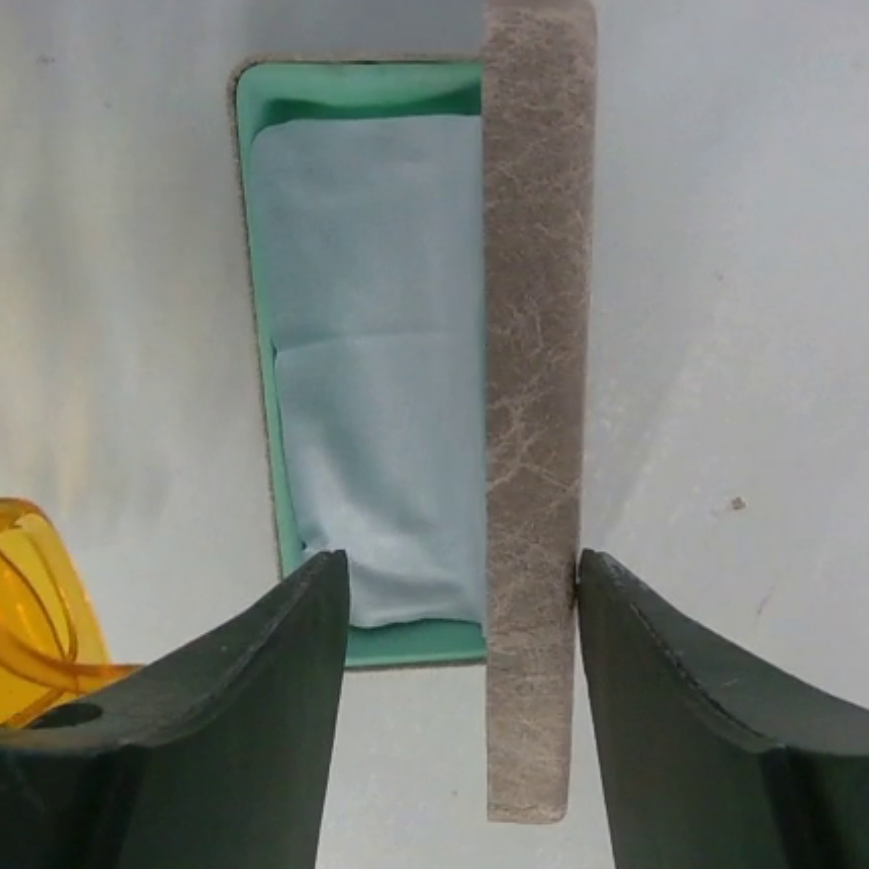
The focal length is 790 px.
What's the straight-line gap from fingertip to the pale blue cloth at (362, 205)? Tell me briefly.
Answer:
The distance separating the pale blue cloth at (362, 205) from the fingertips is 11.0cm.
